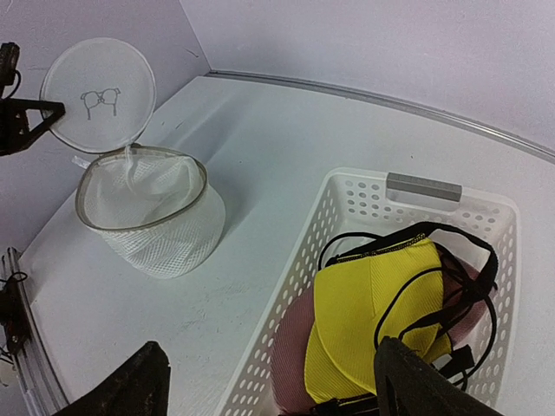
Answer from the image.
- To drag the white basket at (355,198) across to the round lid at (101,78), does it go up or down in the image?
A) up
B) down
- A) up
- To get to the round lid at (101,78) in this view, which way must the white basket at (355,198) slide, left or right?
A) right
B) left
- B) left
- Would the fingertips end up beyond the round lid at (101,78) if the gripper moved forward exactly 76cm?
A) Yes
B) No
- A) Yes
